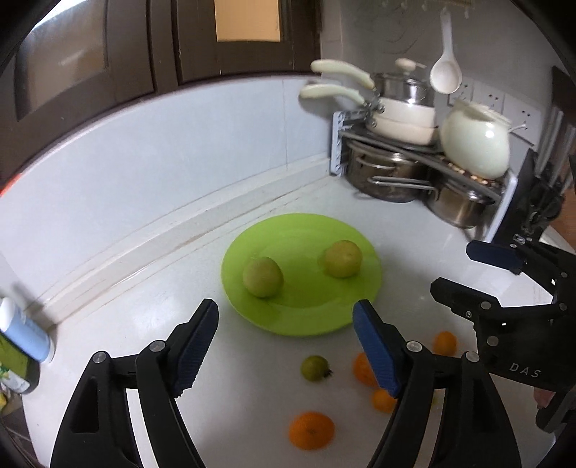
From where this photo was taken, how far away is point [239, 201]?
Answer: Around 41.0 centimeters.
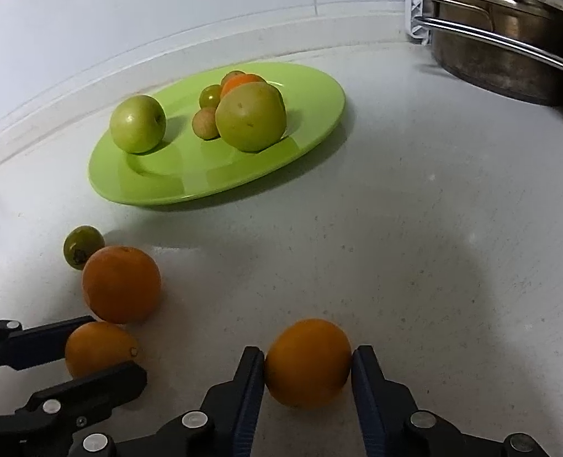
From where this photo was taken, how far away is point [229, 19]?
Answer: Around 38.0 centimeters.
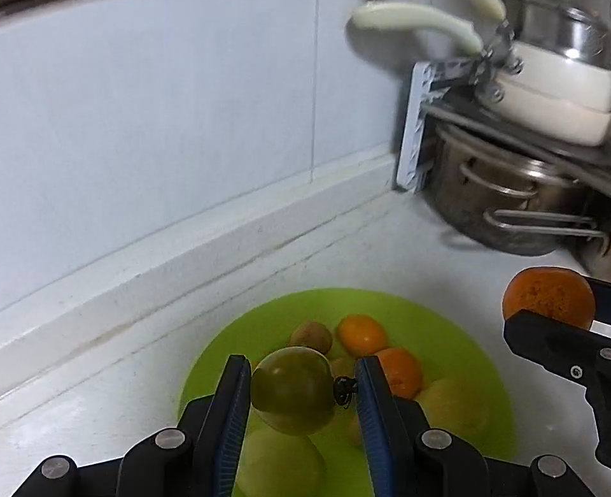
From where this photo was taken, how far away is point [206, 313]?
Answer: Around 32.2 centimeters.
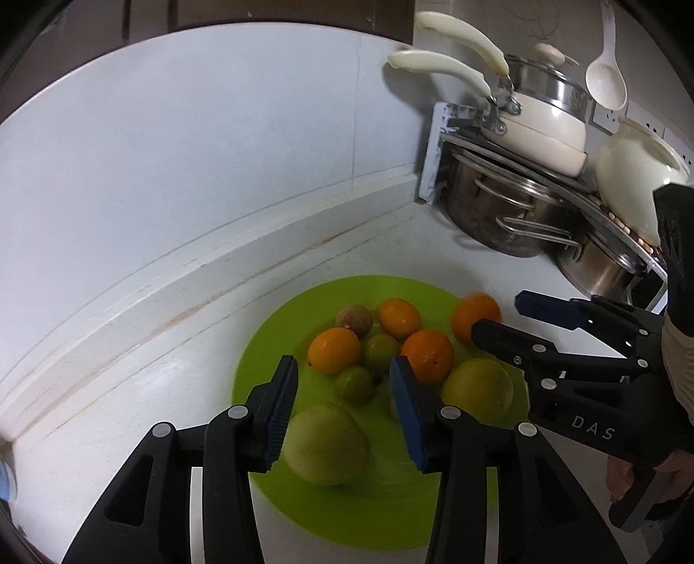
From where this photo was taken, how far away is point [410, 232]?
Answer: Around 34.3 centimeters.
